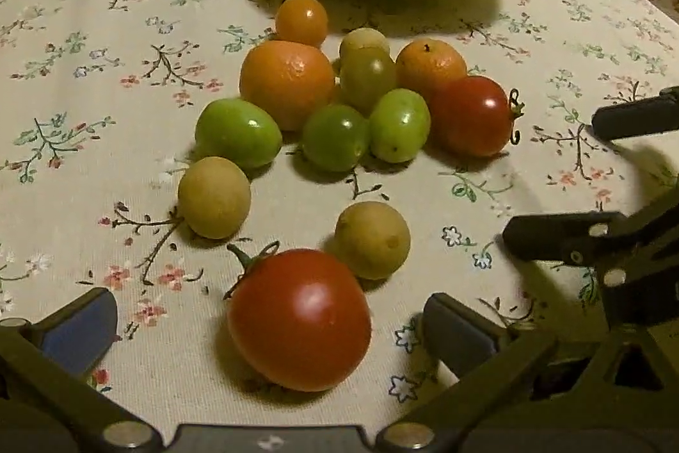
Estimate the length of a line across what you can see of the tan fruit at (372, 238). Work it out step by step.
Physical size ≈ 2.6 cm
Edge pixels: (344, 209), (399, 267)
Size in the image = sqrt((399 - 344)^2 + (267 - 209)^2) = 80 px
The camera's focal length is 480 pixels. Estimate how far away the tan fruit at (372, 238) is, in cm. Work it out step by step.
Depth = focal length * physical size / size in the image = 480 * 2.6 / 80 = 15.6 cm
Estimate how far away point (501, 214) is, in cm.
17.7
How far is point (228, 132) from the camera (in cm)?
18.1
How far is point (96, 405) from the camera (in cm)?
6.6
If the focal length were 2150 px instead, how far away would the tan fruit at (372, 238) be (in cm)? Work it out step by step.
Depth = focal length * physical size / size in the image = 2150 * 2.6 / 80 = 69.9 cm
